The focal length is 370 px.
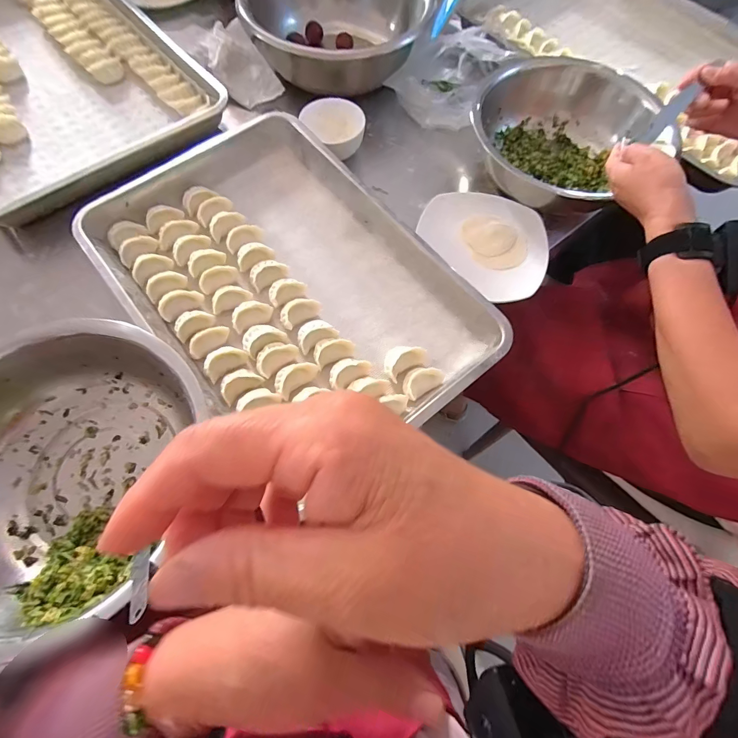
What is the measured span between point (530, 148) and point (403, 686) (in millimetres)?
716

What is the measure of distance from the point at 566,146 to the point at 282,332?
0.555m

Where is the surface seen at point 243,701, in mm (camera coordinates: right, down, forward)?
(-50, 132, 147)

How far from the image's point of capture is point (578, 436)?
538 mm

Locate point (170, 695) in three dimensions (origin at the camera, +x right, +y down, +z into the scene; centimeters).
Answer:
(-8.1, 13.4, 15.2)

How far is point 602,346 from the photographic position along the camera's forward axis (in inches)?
19.88

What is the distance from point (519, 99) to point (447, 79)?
17.3 centimetres

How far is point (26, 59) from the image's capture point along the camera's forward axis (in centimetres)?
63.9

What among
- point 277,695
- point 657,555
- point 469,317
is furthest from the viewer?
point 469,317

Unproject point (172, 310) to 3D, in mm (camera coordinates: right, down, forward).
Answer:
(-248, -73, 467)

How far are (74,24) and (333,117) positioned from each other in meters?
0.533

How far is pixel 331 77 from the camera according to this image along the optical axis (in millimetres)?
628

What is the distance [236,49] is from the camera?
64.1 cm

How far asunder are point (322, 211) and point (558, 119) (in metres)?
0.431

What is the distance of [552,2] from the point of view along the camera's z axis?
2.475ft

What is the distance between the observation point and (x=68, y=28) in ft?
2.162

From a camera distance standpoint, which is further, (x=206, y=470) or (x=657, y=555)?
(x=657, y=555)

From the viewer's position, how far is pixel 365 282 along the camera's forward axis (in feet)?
1.671

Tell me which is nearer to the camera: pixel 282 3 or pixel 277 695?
pixel 277 695

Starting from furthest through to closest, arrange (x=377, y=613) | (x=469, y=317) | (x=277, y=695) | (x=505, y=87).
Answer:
(x=505, y=87) → (x=469, y=317) → (x=277, y=695) → (x=377, y=613)

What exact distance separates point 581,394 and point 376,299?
308 millimetres

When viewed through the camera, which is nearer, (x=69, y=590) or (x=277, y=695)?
(x=277, y=695)

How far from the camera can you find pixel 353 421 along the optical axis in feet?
0.319
